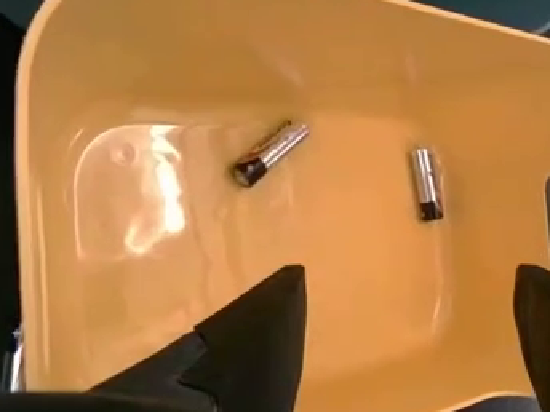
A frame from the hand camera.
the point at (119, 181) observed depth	25.8 centimetres
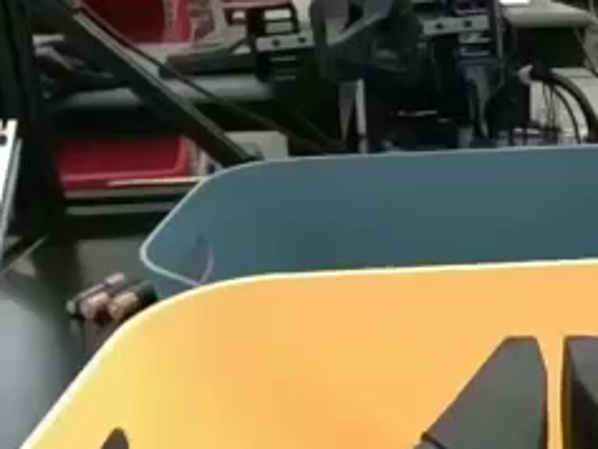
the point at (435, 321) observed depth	32.3 centimetres
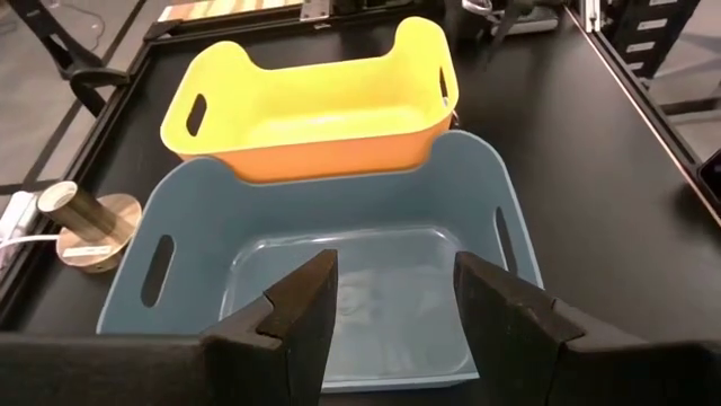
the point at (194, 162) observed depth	31.2 centimetres
